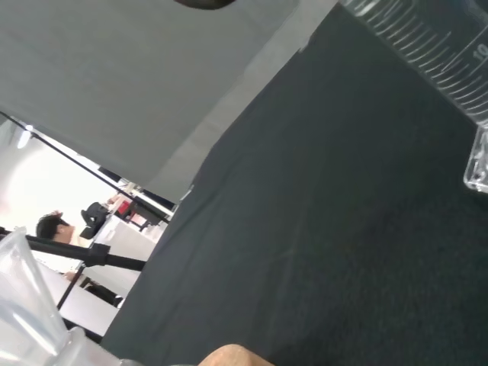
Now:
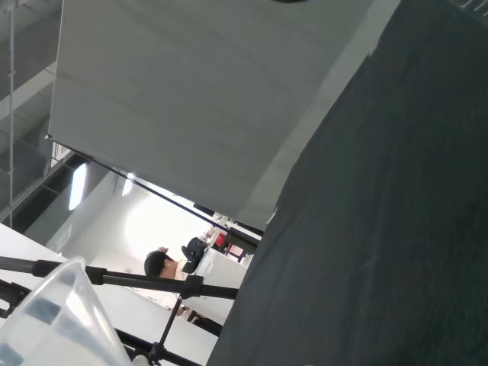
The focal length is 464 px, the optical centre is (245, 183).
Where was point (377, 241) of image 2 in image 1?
[297, 234]
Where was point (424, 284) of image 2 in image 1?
[339, 279]
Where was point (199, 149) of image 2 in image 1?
[114, 113]
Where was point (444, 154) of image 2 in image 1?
[367, 165]
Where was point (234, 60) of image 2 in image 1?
[163, 27]
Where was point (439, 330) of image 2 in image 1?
[350, 321]
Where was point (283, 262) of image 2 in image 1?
[198, 241]
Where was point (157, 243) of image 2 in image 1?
[53, 204]
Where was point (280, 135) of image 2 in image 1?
[200, 111]
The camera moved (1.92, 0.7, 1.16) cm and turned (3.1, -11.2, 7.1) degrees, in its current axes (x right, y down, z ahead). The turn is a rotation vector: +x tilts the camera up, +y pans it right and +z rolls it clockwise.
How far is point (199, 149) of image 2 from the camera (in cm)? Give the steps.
In image 1: (114, 113)
Lens distortion: small
With the camera's turn undone = (114, 113) rotated by (-3.1, 11.2, -7.1) degrees = (202, 151)
Disparity in x = 202 - 199 = 3 px, too small to triangulate
Depth by eye ≈ 206.0 cm
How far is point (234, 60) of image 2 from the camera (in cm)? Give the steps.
In image 1: (163, 27)
Lens distortion: small
With the camera's turn undone = (163, 27) rotated by (-3.1, 11.2, -7.1) degrees = (238, 62)
Disparity in x = 238 - 234 = 4 px, too small to triangulate
Depth by eye ≈ 164.7 cm
